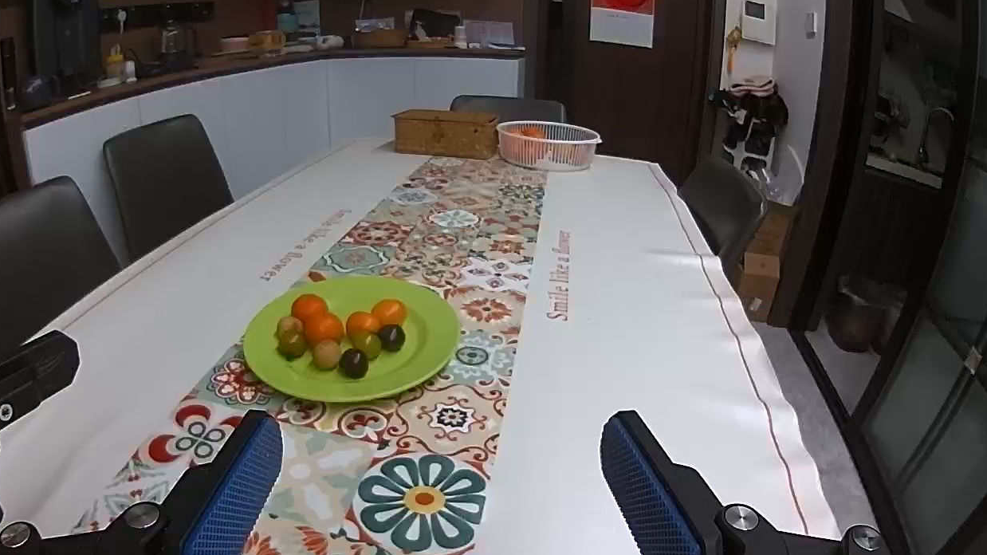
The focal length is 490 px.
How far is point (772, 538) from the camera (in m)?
0.064
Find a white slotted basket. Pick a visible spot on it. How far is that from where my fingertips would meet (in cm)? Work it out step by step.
Where the fingertips would meet: pixel (446, 414), depth ≈ 12.9 cm
White slotted basket: pixel (551, 145), depth ≈ 108.0 cm
Ahead = object depth - fingertip depth = 108.0 - 12.9 = 95.1 cm
Right of the fingertips ≈ 24.8 cm
Down from the fingertips ≈ -34.1 cm
Distance = √(ahead² + right² + down²) = √(95.1² + 24.8² + (-34.1)²) = 104.0 cm
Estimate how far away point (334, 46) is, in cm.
218.6
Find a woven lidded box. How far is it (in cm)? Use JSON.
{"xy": [447, 133], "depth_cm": 119.3}
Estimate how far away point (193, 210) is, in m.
1.245
